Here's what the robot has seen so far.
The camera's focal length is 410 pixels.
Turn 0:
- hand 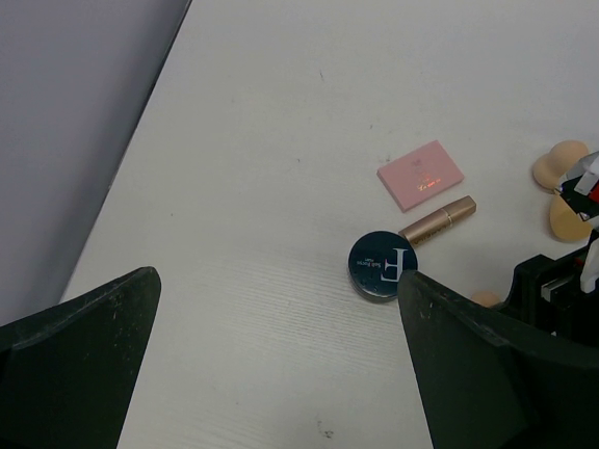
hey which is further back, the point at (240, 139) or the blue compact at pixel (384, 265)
the point at (240, 139)
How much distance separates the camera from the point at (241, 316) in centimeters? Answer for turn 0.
38.6 cm
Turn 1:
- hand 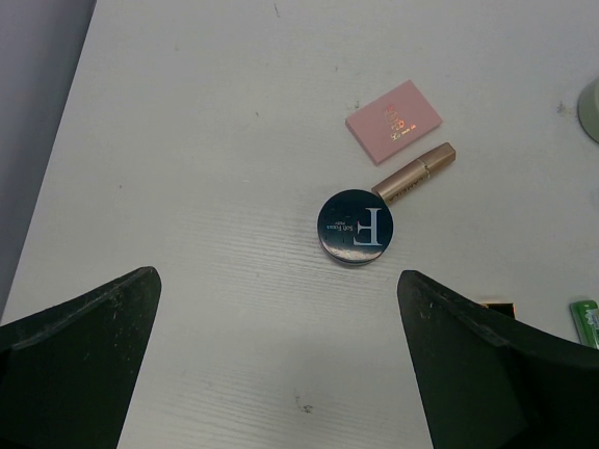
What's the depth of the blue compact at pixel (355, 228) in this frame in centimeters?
33.8 cm
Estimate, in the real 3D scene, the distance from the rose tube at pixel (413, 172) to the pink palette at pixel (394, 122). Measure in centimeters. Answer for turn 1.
5.4 cm
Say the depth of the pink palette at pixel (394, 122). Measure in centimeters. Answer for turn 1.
37.5 cm
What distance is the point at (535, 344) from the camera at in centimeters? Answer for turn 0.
7.9 cm
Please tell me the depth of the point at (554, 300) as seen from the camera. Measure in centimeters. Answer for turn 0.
24.2 cm
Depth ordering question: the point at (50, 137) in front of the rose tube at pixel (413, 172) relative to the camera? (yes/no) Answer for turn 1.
no
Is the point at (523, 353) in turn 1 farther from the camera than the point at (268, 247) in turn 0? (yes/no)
no
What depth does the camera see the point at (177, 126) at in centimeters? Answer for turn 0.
46.5 cm
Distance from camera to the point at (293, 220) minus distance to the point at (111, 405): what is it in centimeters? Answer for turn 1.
25.6 cm
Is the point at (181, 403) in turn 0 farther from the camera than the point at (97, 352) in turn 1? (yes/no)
yes
